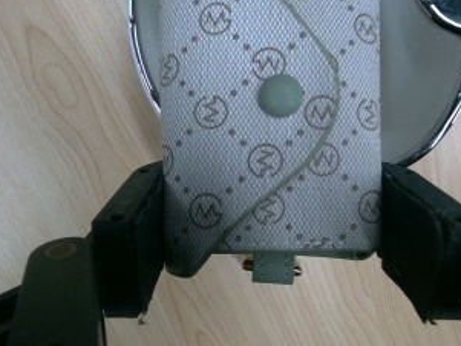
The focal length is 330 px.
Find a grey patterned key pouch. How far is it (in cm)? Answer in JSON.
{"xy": [271, 158], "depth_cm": 7.6}
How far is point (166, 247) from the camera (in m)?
0.081
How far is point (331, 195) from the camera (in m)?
0.077
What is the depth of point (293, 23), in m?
0.077
